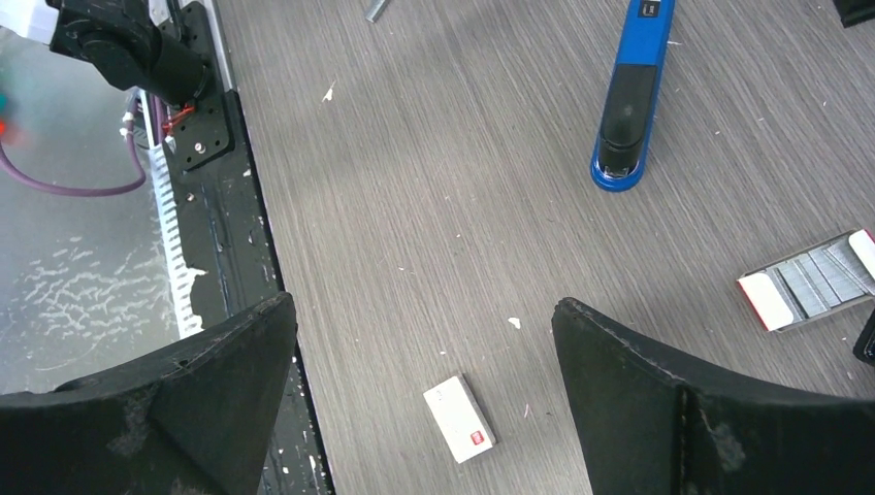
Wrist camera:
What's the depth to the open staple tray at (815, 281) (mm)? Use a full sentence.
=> From the viewpoint of this photo, the open staple tray at (815, 281) is 271 mm away.
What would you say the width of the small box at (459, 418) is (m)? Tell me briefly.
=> In reality, the small box at (459, 418) is 0.034 m wide.
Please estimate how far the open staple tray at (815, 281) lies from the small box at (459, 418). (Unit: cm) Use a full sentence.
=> As the crow flies, the open staple tray at (815, 281) to the small box at (459, 418) is 24.6 cm.
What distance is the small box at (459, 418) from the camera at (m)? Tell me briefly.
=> The small box at (459, 418) sits 0.327 m from the camera.
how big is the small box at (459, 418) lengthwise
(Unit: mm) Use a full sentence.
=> The longest visible dimension of the small box at (459, 418) is 56 mm.
